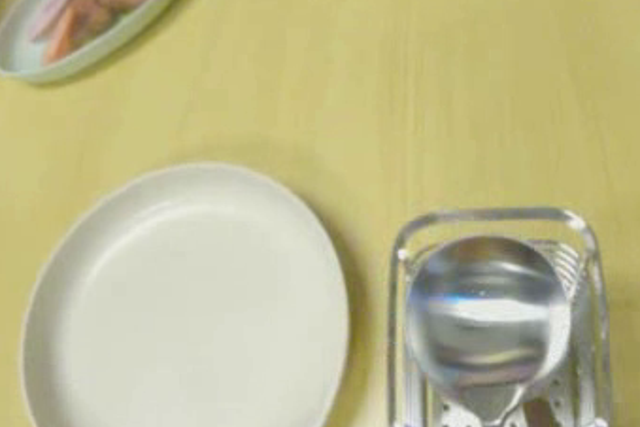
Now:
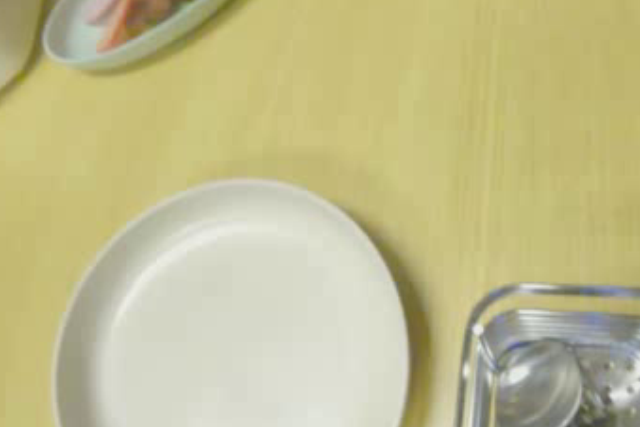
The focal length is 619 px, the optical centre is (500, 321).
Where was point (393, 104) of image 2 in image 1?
[321, 93]
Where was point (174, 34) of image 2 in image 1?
[114, 45]
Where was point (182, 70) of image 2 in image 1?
[122, 77]
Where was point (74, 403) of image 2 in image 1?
[41, 386]
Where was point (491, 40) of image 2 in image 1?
[408, 31]
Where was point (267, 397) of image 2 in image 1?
[221, 362]
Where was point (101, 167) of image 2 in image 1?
[53, 169]
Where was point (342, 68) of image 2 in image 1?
[273, 65]
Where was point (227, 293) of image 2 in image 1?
[179, 271]
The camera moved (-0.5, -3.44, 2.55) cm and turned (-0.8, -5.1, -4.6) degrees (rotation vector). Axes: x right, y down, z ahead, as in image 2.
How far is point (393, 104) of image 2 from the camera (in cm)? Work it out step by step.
Match in image 1: (321, 93)
Lens distortion: too large to triangulate
Estimated depth: about 35.3 cm
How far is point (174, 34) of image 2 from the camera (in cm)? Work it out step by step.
Match in image 1: (114, 45)
Lens distortion: too large to triangulate
Estimated depth: about 39.0 cm
